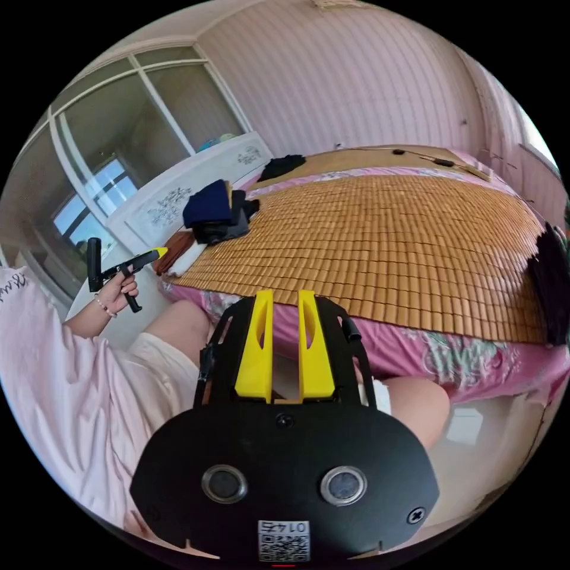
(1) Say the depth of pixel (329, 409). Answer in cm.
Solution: 4.7 cm
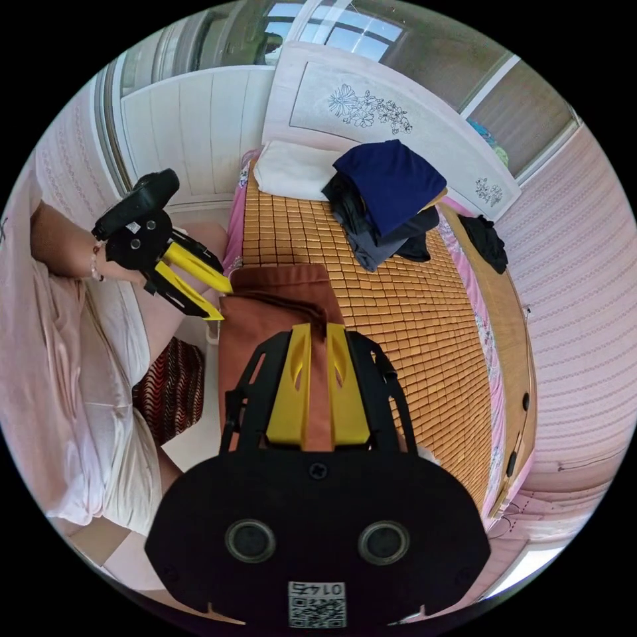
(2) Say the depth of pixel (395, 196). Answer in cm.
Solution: 39.8 cm
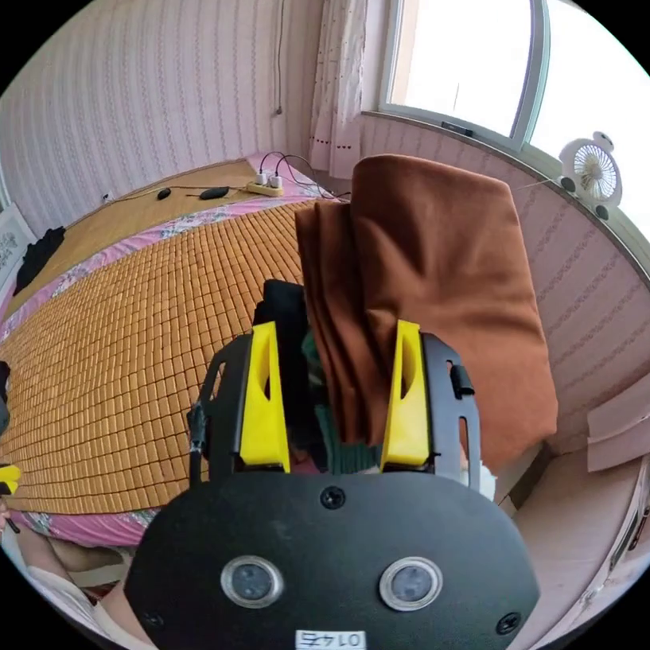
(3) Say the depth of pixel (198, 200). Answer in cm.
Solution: 93.2 cm
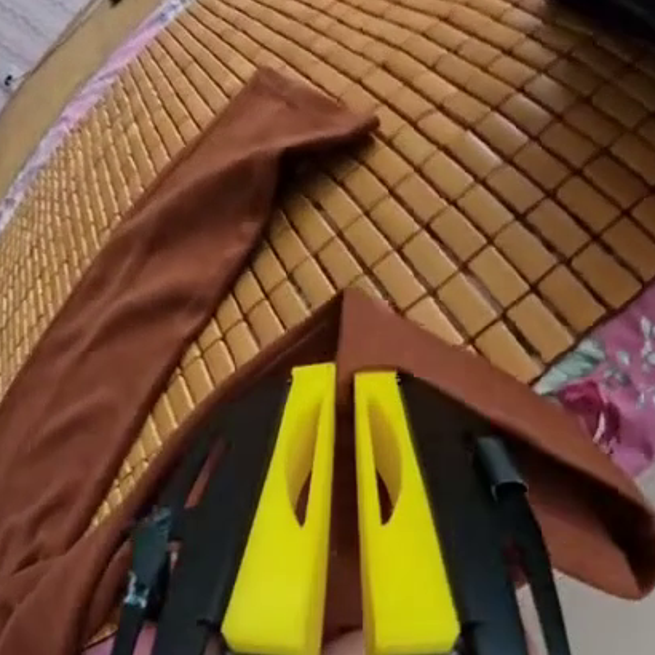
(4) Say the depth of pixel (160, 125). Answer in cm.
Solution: 55.1 cm
